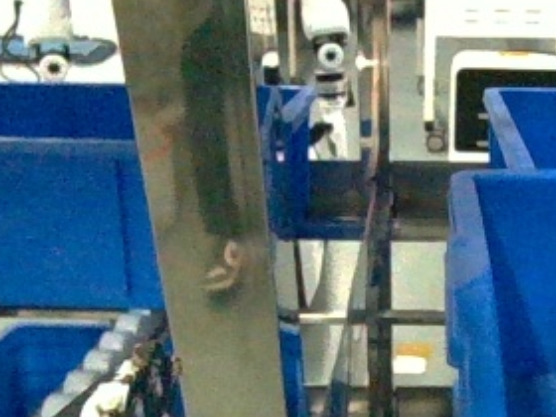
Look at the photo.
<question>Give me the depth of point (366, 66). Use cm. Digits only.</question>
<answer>98.6</answer>
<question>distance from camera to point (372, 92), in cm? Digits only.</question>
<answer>101.3</answer>
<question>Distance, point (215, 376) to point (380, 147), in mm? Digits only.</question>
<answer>804</answer>
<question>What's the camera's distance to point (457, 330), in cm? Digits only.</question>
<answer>36.6</answer>
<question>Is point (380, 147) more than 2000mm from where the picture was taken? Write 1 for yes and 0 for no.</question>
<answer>0</answer>
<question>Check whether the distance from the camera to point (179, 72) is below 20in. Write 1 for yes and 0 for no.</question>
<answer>1</answer>
